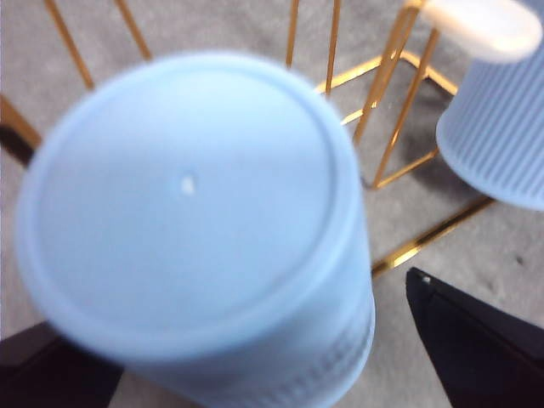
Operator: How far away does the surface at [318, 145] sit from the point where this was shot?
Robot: approx. 2.7 in
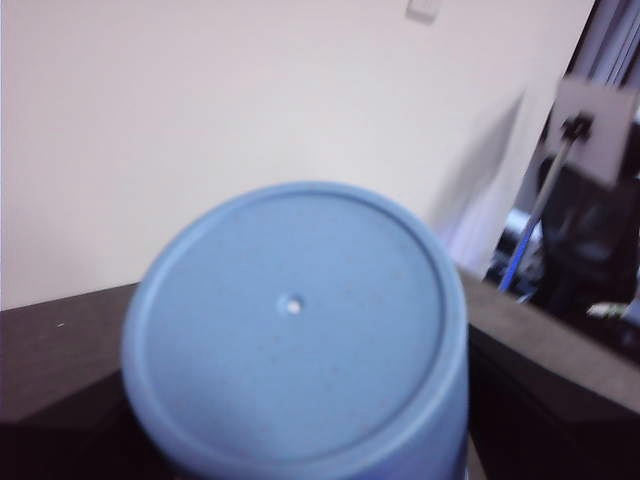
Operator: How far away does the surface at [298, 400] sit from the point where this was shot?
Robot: approx. 2.8 in
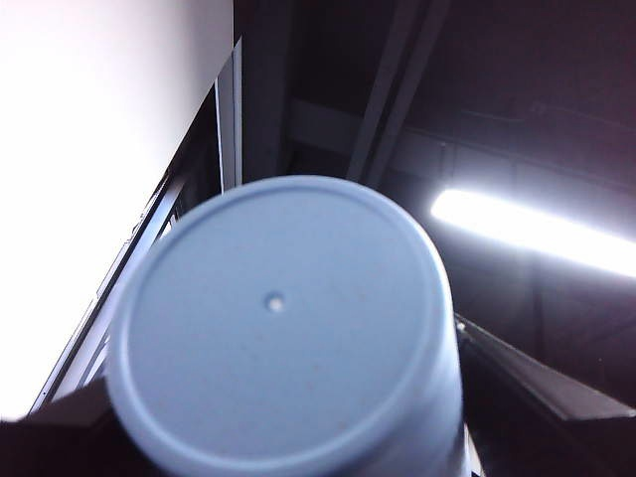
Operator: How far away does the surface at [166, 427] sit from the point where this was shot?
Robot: approx. 2.8 in
